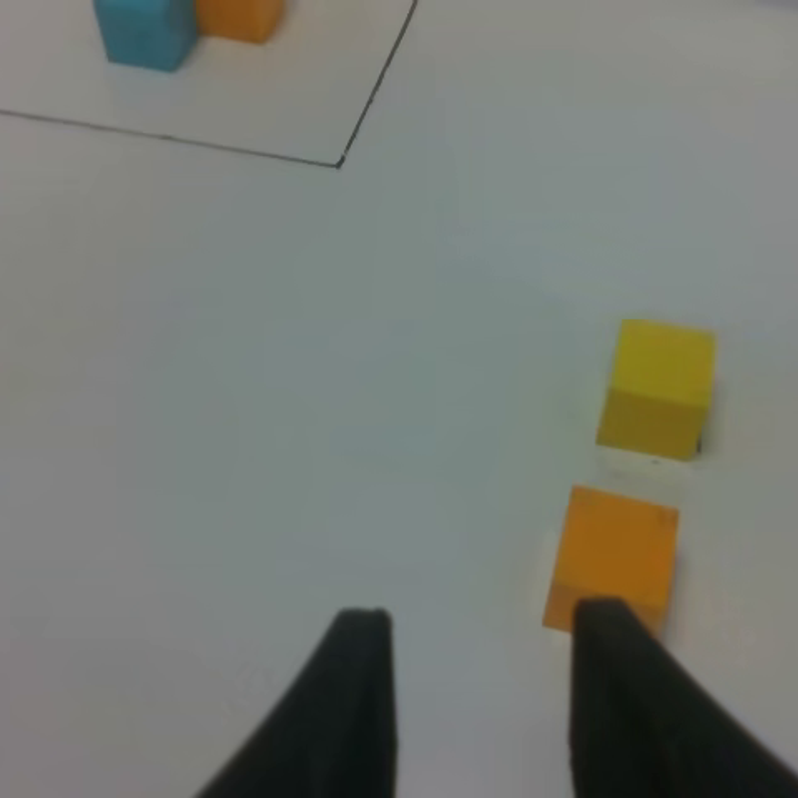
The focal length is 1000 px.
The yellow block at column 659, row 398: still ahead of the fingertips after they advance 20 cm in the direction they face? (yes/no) yes
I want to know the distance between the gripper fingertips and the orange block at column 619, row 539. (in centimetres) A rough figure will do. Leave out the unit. 25
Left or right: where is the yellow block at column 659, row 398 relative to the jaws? right
